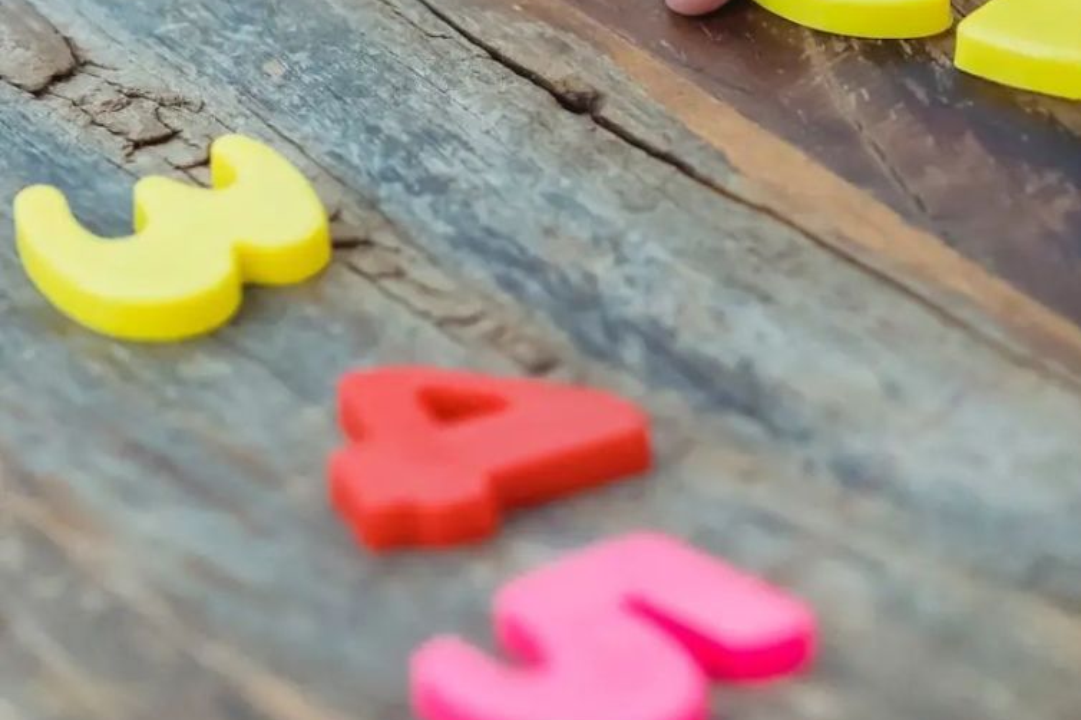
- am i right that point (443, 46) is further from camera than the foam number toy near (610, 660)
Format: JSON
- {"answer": true}
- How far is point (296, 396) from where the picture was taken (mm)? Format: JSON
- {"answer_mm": 530}
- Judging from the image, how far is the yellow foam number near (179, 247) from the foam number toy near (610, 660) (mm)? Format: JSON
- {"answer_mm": 97}
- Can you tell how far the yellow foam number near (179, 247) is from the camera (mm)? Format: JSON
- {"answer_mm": 544}
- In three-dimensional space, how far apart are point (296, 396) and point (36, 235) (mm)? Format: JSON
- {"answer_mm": 48}
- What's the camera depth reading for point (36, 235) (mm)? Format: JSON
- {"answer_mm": 549}
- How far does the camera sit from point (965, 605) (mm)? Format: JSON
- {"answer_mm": 499}
